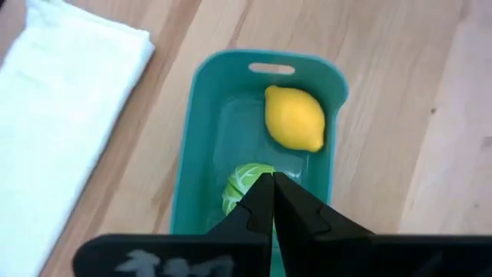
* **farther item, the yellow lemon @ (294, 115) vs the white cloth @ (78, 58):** the white cloth
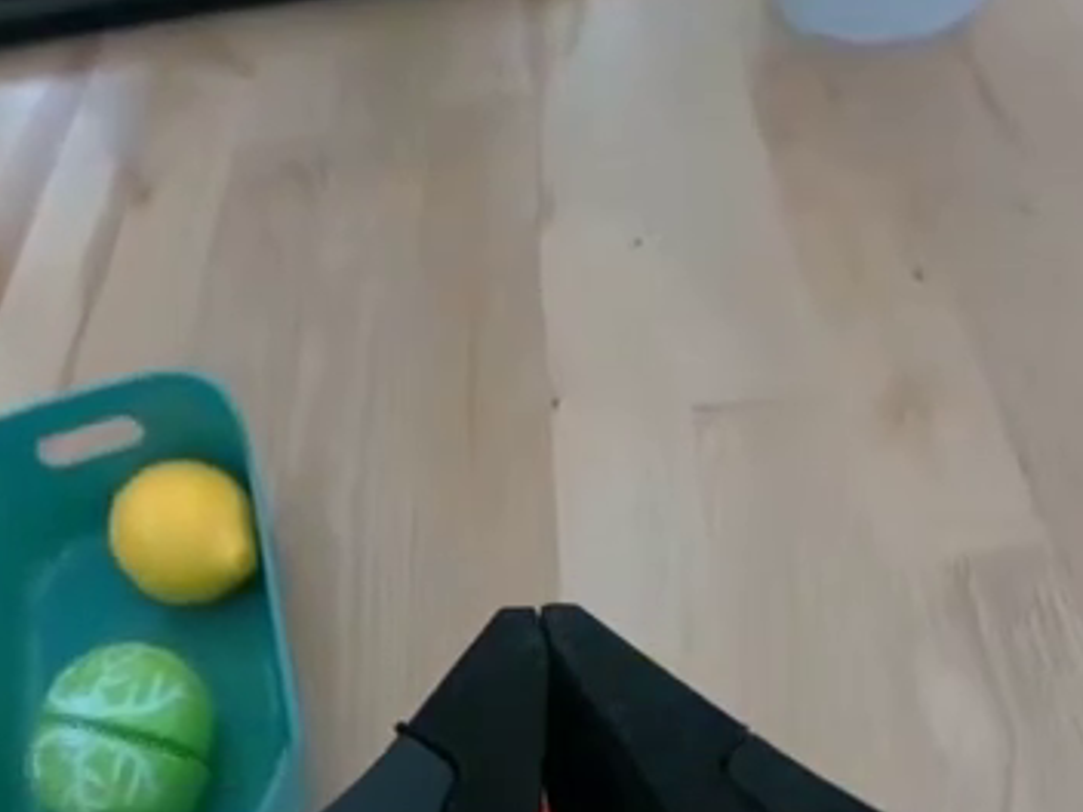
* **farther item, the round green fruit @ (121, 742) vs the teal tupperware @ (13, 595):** the teal tupperware
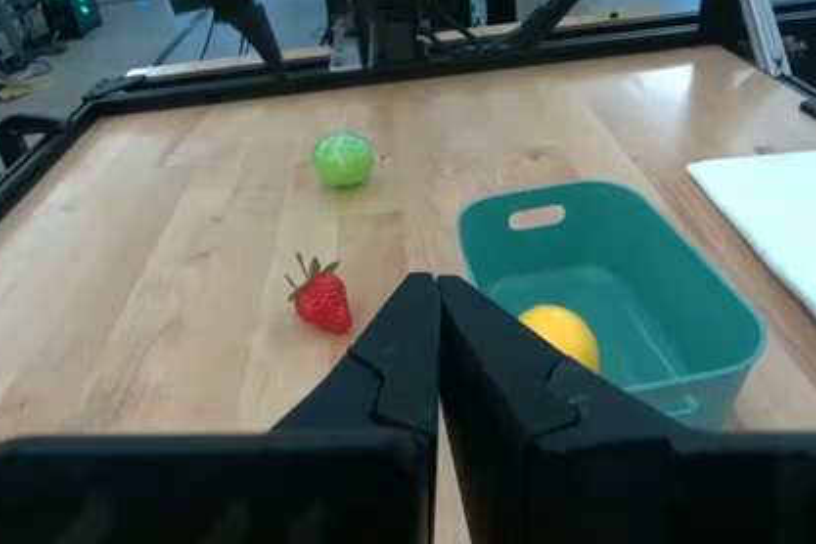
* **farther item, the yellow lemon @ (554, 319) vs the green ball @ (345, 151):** the green ball
